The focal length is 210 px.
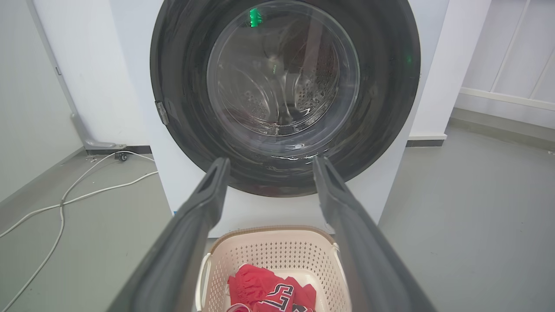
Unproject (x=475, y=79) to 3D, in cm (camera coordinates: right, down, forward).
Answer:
(136.1, -47.7, 138.1)

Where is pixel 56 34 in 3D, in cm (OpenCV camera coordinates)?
(-96.0, -50.4, 86.8)

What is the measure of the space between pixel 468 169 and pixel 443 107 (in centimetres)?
34.0

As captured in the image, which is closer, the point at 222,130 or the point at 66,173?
the point at 222,130

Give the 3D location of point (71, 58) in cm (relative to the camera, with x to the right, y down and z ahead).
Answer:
(-93.3, -41.5, 92.4)

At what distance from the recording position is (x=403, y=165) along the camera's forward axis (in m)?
1.036

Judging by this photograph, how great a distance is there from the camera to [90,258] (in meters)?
0.632

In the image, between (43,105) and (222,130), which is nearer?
(222,130)

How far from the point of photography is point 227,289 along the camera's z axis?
1.754 feet

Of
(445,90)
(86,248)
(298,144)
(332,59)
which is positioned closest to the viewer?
(332,59)

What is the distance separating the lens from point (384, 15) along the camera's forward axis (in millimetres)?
331

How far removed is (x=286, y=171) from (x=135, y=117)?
0.965 meters

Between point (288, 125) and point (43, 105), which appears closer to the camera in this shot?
point (288, 125)

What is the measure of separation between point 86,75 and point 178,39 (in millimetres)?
949

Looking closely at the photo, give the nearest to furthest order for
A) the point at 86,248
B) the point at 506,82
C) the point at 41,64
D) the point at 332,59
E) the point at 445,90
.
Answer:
the point at 332,59
the point at 86,248
the point at 41,64
the point at 445,90
the point at 506,82

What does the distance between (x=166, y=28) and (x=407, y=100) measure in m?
0.449

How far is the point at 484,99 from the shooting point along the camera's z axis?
4.549ft

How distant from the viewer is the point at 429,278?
22.26 inches

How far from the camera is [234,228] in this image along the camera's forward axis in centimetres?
63.1

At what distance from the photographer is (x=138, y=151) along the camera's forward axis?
1.176 m

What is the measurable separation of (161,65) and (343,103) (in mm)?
363

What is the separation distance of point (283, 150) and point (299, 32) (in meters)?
0.250

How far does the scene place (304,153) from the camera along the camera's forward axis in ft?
1.594
